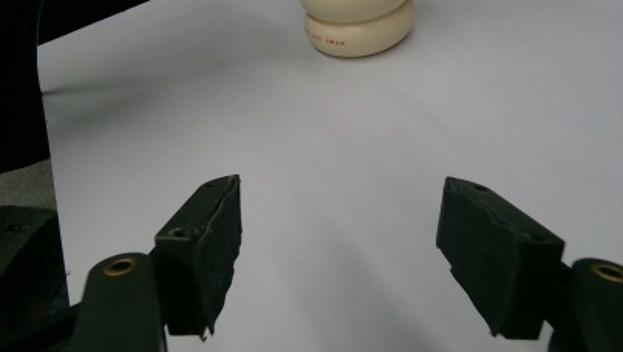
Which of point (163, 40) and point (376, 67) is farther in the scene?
point (163, 40)

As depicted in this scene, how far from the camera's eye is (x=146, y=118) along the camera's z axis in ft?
1.024

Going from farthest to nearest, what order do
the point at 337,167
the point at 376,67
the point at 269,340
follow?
the point at 376,67
the point at 337,167
the point at 269,340

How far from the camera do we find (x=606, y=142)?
0.659 ft

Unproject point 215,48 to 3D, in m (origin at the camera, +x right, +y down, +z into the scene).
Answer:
(-0.107, -0.142, 0.370)

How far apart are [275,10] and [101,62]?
22.4 centimetres

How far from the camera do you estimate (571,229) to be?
6.81 inches

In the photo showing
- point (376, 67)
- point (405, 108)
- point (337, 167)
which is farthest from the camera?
point (376, 67)

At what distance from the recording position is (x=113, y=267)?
0.068 metres

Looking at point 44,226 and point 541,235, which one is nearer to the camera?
point 541,235

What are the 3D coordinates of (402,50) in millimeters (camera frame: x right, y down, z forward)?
(81, -112, 299)

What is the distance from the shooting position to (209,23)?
0.413 m

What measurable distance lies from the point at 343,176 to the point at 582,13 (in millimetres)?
257

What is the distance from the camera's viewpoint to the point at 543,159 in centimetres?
20.2

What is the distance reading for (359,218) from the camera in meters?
0.202

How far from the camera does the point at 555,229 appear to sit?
17.5 cm

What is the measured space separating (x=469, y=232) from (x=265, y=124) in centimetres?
21.0

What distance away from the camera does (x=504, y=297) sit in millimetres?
74

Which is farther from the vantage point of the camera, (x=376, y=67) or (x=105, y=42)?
(x=105, y=42)

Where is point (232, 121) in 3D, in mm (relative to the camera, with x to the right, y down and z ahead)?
(-67, -46, 283)

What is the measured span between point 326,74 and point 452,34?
11.8 centimetres

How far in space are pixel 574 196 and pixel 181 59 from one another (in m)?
0.370

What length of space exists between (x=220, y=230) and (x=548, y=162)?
0.665ft
